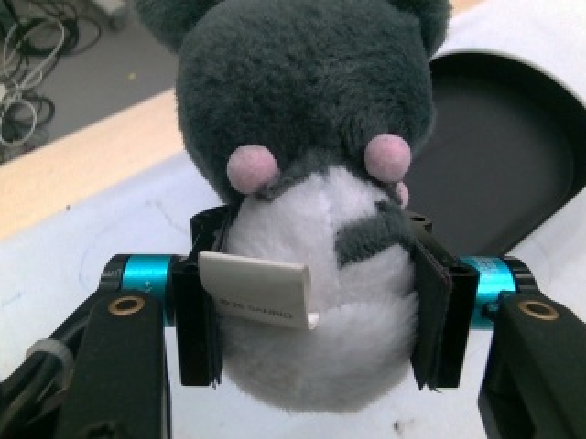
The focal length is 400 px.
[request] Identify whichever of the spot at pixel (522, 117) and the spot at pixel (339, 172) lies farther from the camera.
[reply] the spot at pixel (522, 117)
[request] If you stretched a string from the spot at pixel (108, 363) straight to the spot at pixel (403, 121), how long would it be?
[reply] approx. 0.064 m
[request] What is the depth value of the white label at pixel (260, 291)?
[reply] approx. 0.059 m
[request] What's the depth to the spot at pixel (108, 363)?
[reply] approx. 0.055 m
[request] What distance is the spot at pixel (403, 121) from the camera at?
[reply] approx. 0.075 m
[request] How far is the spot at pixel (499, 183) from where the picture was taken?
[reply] approx. 0.322 m
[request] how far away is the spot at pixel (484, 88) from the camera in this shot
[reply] approx. 0.365 m
